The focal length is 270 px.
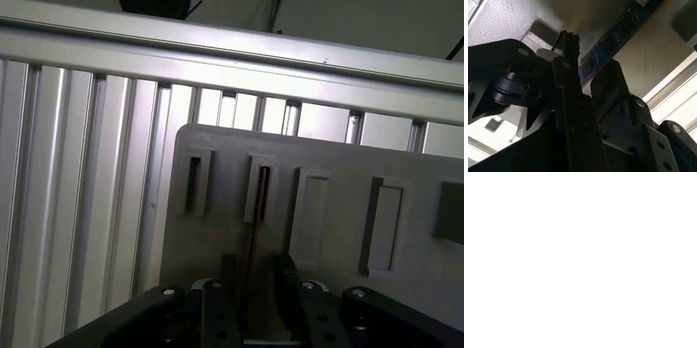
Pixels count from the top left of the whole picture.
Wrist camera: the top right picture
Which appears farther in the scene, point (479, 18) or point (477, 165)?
point (479, 18)

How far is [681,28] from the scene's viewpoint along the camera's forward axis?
0.500ft

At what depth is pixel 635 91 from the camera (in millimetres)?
181

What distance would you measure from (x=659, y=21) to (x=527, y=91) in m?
0.090

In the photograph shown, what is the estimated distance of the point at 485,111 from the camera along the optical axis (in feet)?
0.314

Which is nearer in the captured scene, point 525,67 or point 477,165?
point 477,165

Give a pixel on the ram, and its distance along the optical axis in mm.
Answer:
[626, 36], 138 mm

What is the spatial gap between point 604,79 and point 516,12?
0.062 metres

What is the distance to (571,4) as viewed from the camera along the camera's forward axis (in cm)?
14.6

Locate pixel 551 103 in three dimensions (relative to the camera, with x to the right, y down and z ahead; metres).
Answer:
(-0.011, 0.006, 0.097)

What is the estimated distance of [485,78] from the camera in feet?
0.290

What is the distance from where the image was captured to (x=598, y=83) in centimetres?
13.8

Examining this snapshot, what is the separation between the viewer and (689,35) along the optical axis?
142mm

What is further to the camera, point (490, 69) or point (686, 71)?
point (686, 71)

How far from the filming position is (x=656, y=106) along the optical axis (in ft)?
0.655

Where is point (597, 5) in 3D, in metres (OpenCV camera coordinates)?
(0.008, -0.045, 0.147)

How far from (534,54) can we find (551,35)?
0.049 meters
